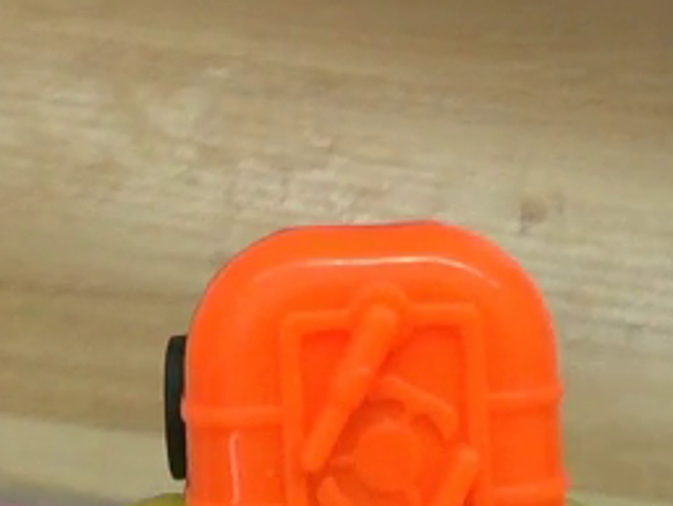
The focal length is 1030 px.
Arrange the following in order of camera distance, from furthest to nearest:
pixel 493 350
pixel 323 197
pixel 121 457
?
pixel 323 197 > pixel 121 457 > pixel 493 350

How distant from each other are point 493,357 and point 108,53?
122mm

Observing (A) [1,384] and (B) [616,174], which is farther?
(B) [616,174]

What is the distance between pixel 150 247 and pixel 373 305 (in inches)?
3.76

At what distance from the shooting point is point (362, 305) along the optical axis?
0.211ft

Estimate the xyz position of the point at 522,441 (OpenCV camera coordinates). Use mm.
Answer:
(12, 12, 65)

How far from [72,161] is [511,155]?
70 mm

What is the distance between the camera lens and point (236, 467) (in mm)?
65

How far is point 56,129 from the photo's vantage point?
163 millimetres

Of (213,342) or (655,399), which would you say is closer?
(213,342)

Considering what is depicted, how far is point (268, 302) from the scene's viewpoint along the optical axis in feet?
0.213

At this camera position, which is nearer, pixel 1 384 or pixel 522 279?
pixel 522 279

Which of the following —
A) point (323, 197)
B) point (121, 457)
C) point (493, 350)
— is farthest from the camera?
point (323, 197)

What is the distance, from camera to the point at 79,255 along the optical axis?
6.04 inches

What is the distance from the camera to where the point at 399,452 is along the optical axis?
0.064 m

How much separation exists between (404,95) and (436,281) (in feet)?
0.360

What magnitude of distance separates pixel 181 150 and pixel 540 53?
0.065m

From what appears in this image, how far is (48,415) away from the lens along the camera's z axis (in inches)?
5.60

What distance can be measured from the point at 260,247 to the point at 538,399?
20mm

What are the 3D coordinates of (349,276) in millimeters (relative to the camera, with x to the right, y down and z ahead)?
(1, 1, 65)

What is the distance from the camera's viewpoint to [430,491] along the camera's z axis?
6.4cm

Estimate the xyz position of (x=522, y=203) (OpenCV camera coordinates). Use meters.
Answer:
(0.030, -0.008, 0.163)

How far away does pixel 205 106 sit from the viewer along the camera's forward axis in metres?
0.167
